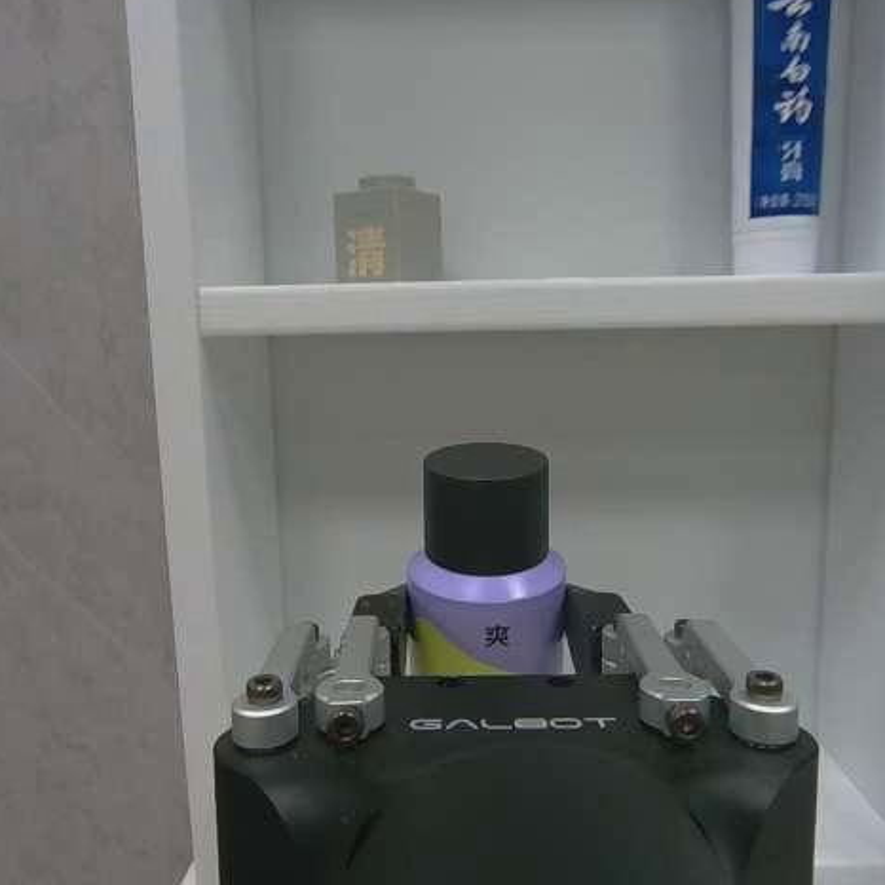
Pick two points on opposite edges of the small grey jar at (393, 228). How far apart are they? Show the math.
Physical span ~ 4.4 cm
Endpoints: (335, 228), (441, 228)
Span in the image = 441 - 335 = 106 px
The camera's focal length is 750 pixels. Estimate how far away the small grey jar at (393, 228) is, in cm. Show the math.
Distance from the camera = focal length * physical span / span in the image = 750 * 4.4 / 106 = 31.1 cm
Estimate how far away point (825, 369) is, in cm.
34.9
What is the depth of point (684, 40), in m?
0.33
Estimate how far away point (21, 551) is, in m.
0.37
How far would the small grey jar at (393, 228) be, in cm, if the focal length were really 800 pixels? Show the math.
Distance from the camera = focal length * physical span / span in the image = 800 * 4.4 / 106 = 33.2 cm
